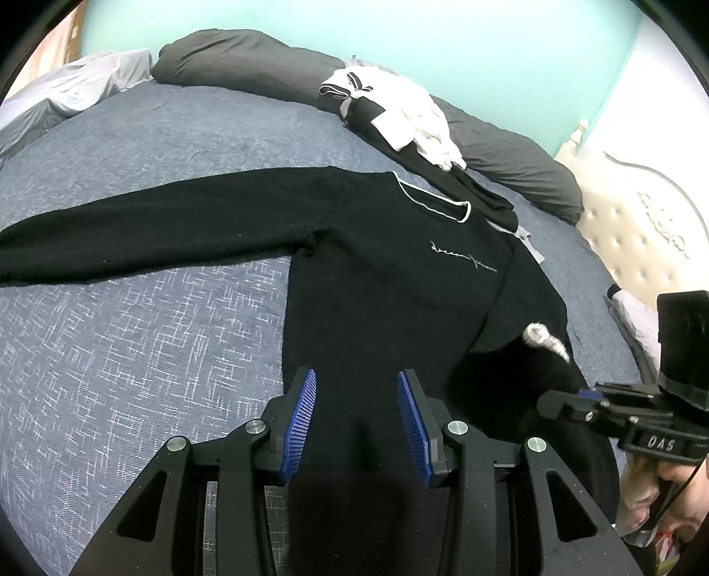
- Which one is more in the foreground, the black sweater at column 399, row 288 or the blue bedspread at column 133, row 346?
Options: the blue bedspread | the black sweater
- the blue bedspread
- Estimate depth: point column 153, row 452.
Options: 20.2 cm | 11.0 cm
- 11.0 cm
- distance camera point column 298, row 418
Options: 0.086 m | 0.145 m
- 0.086 m
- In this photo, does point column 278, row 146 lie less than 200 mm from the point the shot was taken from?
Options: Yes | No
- No
